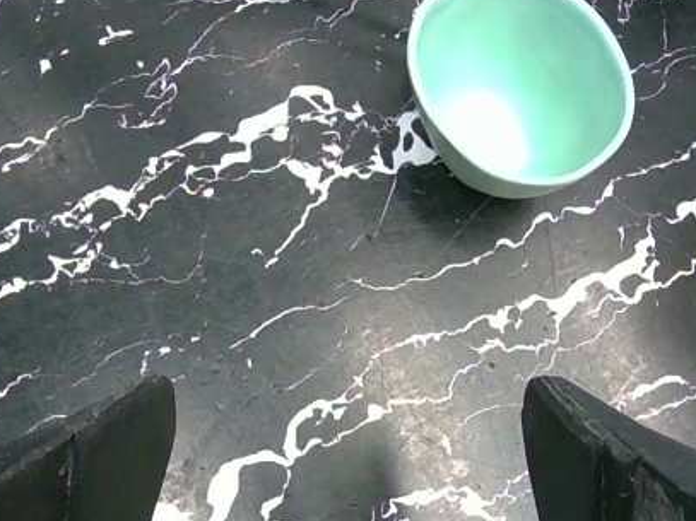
Operator: Gust hitting the mint-green cup on its centre-facing side: would it move right or left in the photo?
A) left B) right
Robot: B
Operator: If someone accidentally deleted half the image and the mint-green cup vanished, which half went, right or left?
A) right B) left
Robot: A
